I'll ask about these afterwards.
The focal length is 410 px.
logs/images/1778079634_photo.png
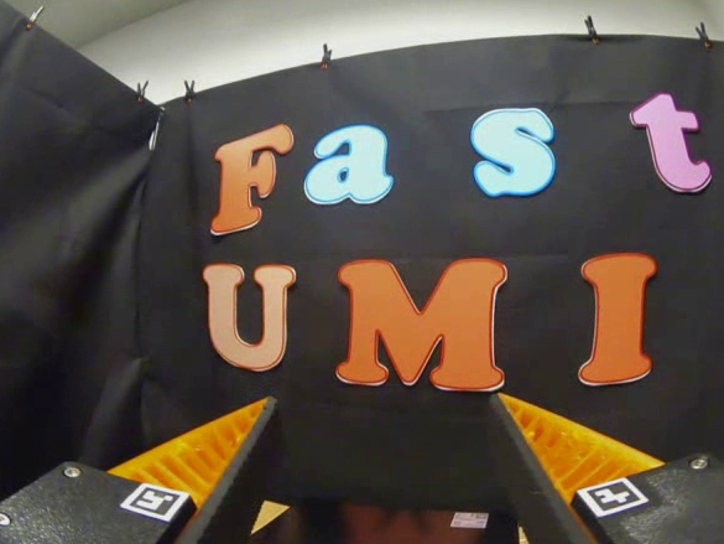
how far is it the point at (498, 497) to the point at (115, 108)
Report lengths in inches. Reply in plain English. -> A string stretched from the point at (498, 497) to the point at (115, 108) would measure 63.5 inches.
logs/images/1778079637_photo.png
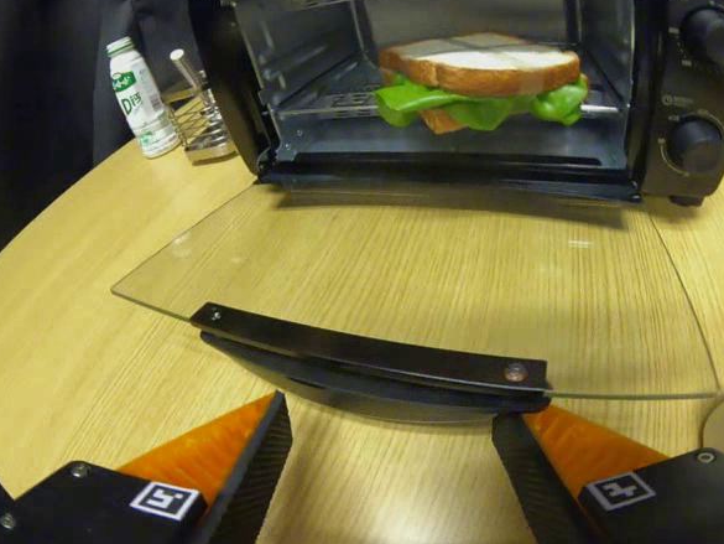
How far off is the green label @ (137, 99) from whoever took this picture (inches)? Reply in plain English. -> From where the picture was taken, the green label @ (137, 99) is about 15.7 inches away.
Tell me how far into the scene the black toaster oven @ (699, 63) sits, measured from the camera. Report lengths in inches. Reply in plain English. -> The black toaster oven @ (699, 63) sits 4.5 inches from the camera.
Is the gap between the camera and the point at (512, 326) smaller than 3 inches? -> No.
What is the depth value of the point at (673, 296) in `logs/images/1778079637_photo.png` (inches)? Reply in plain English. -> In camera coordinates, the point at (673, 296) in `logs/images/1778079637_photo.png` has a depth of 6.5 inches.
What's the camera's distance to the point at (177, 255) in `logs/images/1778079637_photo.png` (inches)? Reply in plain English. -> The depth of the point at (177, 255) in `logs/images/1778079637_photo.png` is 11.6 inches.
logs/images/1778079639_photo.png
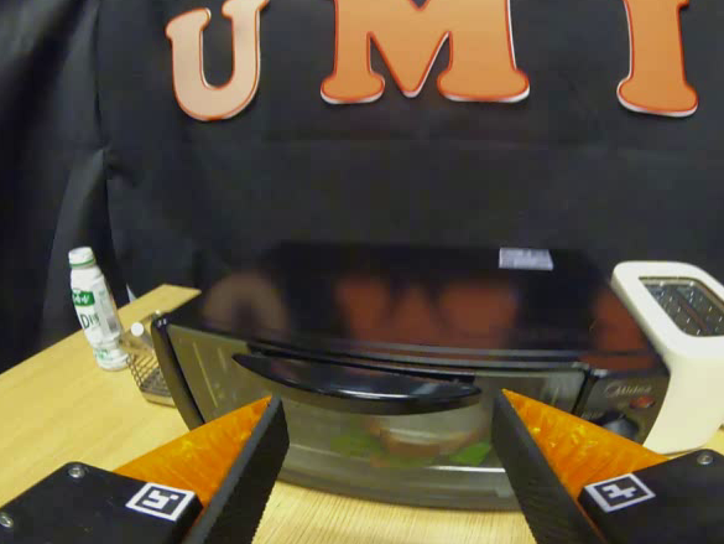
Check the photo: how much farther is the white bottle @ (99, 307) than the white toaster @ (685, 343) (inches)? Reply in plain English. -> Compared with the white toaster @ (685, 343), the white bottle @ (99, 307) is farther from the lens by 8.5 inches.
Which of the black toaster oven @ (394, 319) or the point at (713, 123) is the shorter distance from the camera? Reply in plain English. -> Looking at the black toaster oven @ (394, 319) and the point at (713, 123), the camera sits closer to the black toaster oven @ (394, 319).
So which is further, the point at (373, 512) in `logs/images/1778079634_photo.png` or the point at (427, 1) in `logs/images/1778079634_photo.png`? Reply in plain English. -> Of the point at (373, 512) in `logs/images/1778079634_photo.png` and the point at (427, 1) in `logs/images/1778079634_photo.png`, the camera is farther from the point at (427, 1) in `logs/images/1778079634_photo.png`.
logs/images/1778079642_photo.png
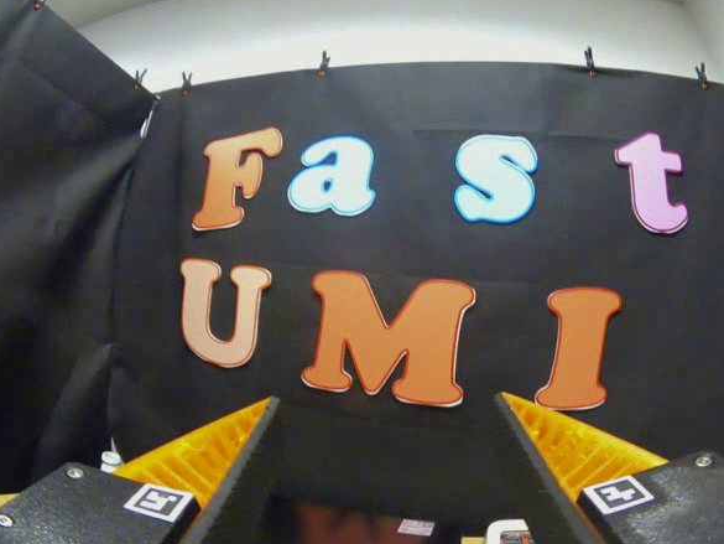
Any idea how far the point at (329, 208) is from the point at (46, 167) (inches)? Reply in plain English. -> The point at (46, 167) lies at a distance from the point at (329, 208) of about 31.8 inches.
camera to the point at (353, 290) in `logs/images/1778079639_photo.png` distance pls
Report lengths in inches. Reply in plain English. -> From where the picture was taken, the point at (353, 290) in `logs/images/1778079639_photo.png` is about 11.6 inches away.
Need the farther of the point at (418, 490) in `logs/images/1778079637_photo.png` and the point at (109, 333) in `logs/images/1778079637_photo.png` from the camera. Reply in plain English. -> For the point at (418, 490) in `logs/images/1778079637_photo.png` versus the point at (109, 333) in `logs/images/1778079637_photo.png`, the deeper object is the point at (109, 333) in `logs/images/1778079637_photo.png`.
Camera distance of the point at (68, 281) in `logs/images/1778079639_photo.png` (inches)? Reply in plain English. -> The z-distance from the camera to the point at (68, 281) in `logs/images/1778079639_photo.png` is 32.1 inches.
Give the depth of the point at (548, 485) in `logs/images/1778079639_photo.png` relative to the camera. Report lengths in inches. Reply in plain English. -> Along the camera's viewing axis, the point at (548, 485) in `logs/images/1778079639_photo.png` is 3.2 inches out.
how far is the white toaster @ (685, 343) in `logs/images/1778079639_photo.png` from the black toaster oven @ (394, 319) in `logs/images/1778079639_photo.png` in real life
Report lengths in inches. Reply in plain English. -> The Euclidean distance from the black toaster oven @ (394, 319) in `logs/images/1778079639_photo.png` to the white toaster @ (685, 343) in `logs/images/1778079639_photo.png` measures 8.5 inches.
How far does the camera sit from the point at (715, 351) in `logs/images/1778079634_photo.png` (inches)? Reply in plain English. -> The camera sees the point at (715, 351) in `logs/images/1778079634_photo.png` at a depth of 22.3 inches.
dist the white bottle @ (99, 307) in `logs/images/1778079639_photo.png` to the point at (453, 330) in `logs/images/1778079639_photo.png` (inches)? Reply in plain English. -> The segment joining the white bottle @ (99, 307) in `logs/images/1778079639_photo.png` and the point at (453, 330) in `logs/images/1778079639_photo.png` has a length of 17.3 inches.
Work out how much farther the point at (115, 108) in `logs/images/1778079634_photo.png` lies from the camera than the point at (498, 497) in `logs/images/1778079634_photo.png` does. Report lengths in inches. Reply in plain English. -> The difference in camera distance, the point at (115, 108) in `logs/images/1778079634_photo.png` minus the point at (498, 497) in `logs/images/1778079634_photo.png`, is 15.2 inches.
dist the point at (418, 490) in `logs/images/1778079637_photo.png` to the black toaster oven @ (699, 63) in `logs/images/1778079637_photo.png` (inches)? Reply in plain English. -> Measured point to point, the point at (418, 490) in `logs/images/1778079637_photo.png` and the black toaster oven @ (699, 63) in `logs/images/1778079637_photo.png` are 9.8 inches apart.
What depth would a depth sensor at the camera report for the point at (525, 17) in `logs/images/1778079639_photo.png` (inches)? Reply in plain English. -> The point at (525, 17) in `logs/images/1778079639_photo.png` lies at roughly 18.6 inches from the camera.
